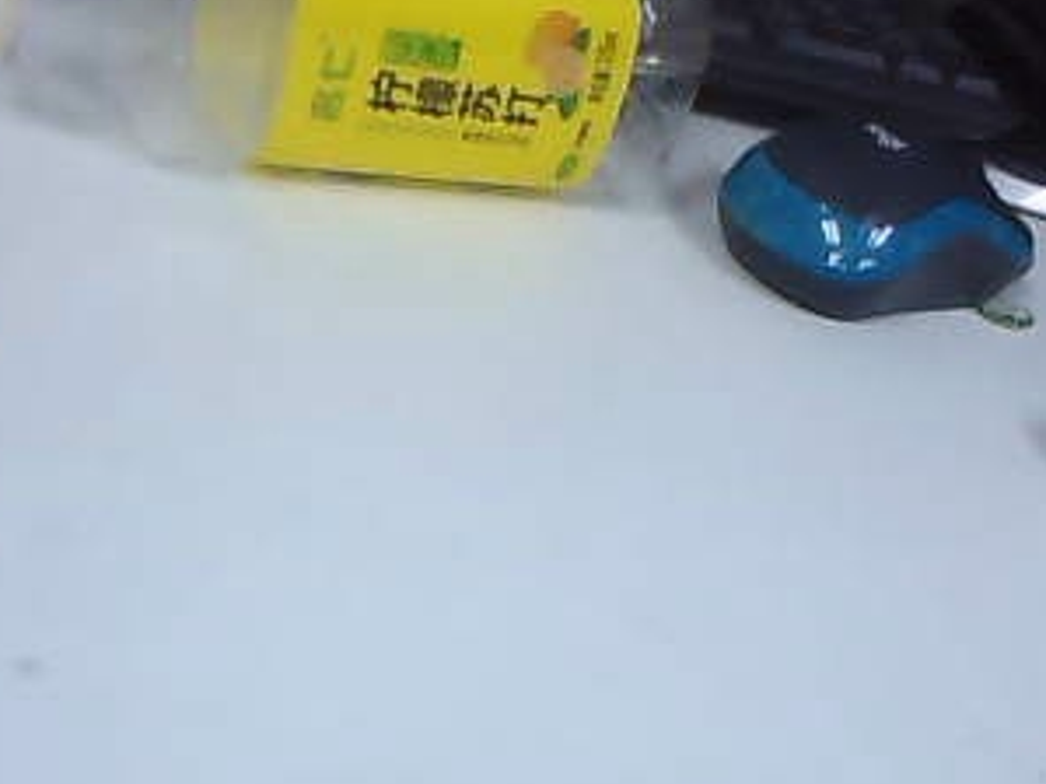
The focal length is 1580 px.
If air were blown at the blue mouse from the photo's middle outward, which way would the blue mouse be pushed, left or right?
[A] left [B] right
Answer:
[B]
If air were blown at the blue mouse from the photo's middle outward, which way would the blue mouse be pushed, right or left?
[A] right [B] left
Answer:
[A]
